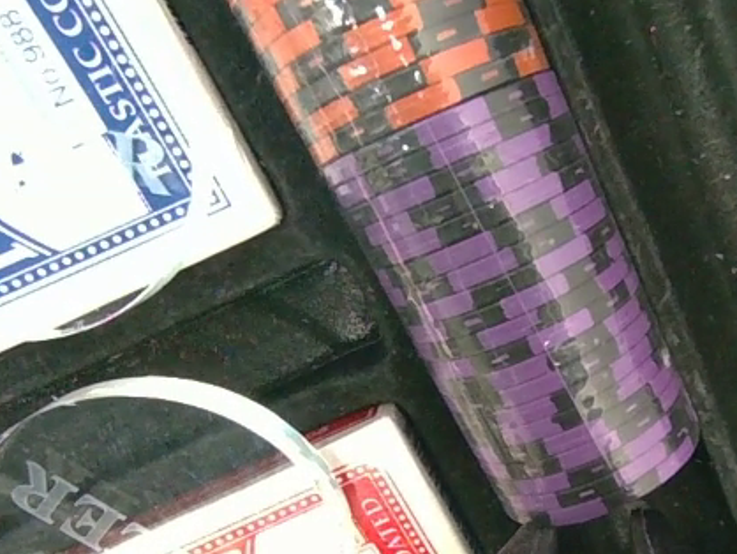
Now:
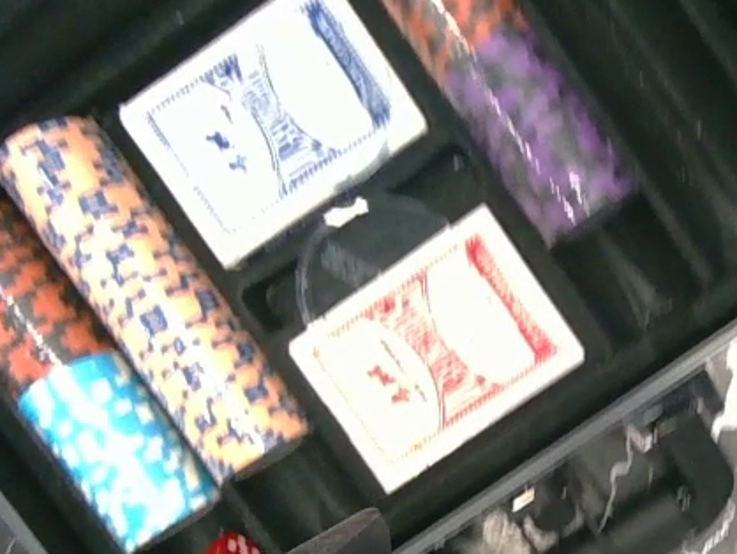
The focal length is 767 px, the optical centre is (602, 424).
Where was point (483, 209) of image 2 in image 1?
[386, 417]
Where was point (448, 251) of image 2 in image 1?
[303, 497]
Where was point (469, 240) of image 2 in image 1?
[350, 478]
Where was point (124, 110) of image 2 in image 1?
out of view
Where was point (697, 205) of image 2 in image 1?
out of view
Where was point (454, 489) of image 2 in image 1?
out of view
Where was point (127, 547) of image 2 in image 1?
out of view
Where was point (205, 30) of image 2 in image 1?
out of view
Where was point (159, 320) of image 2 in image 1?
out of view
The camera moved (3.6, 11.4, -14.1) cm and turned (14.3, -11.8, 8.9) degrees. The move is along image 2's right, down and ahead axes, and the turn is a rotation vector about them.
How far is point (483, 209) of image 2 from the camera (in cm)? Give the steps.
In image 1: (386, 417)
Lens distortion: small
With the camera's turn undone = (386, 417) rotated by (-14.3, 11.8, -8.9) degrees = (562, 630)
Shift in y = 630 - 209 = 421 px
Pixels from centre = 630 - 424 = 206 px
Depth = (focal length · move down - pixels from centre · move ahead) / shift = (767 · 11.4 - 206 · (-14.1)) / 421 = (8743.8 - (-2904.6)) / 421 = 11648.4 / 421 = 27.7 cm
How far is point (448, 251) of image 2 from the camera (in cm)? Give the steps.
In image 1: (303, 497)
Lens distortion: small
With the camera's turn undone = (303, 497) rotated by (-14.3, 11.8, -8.9) degrees = (491, 724)
Shift in y = 724 - 251 = 473 px
Pixels from centre = 724 - 424 = 300 px
Depth = (focal length · move down - pixels from centre · move ahead) / shift = (767 · 11.4 - 300 · (-14.1)) / 473 = (8743.8 - (-4230)) / 473 = 12973.8 / 473 = 27.4 cm
